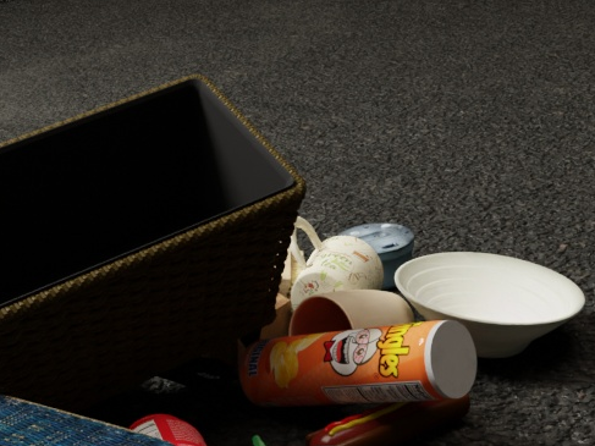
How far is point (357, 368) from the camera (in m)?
0.913
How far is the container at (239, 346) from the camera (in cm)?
111.1
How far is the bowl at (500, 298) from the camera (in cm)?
107.0
